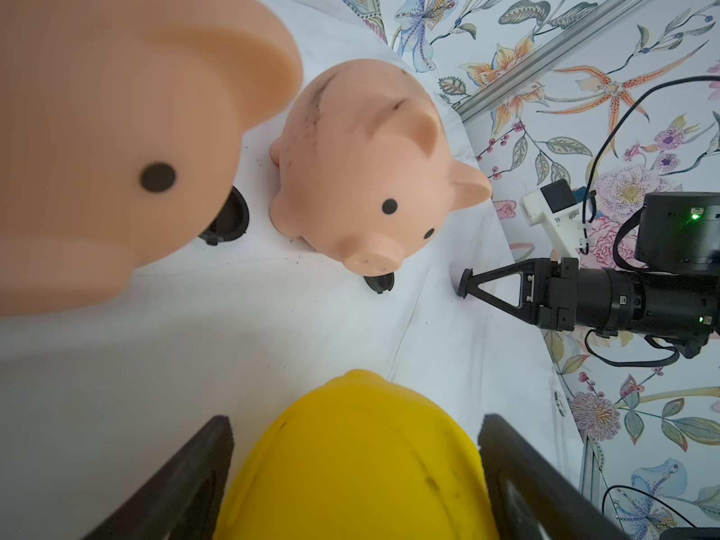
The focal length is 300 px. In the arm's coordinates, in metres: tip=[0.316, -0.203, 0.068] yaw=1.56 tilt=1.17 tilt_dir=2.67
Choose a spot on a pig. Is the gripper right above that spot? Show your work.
Pig: at (374, 181)
Spot straight below the gripper: (248, 437)
Error right in the picture ≈ 0.004 m
Error up in the picture ≈ 0.096 m
Picture right, in the arm's axes = (cos(yaw), sin(yaw)) = (cos(1.56), sin(1.56)) = (0.011, 1.000)
Picture up, in the arm's axes = (-sin(yaw), cos(yaw)) = (-1.000, 0.011)
Move = error right × picture right + error up × picture up = 0.004 × (0.011, 1.000) + 0.096 × (-1.000, 0.011) = (-0.096, 0.005) m
Target = tip + move = (0.316, -0.203) + (-0.096, 0.005) = (0.220, -0.198) m
Distance to move = √((-0.096)² + 0.005²) = 0.096 m
Lined up (within 0.02 m)? 0.096 ≥ 0.02, so no
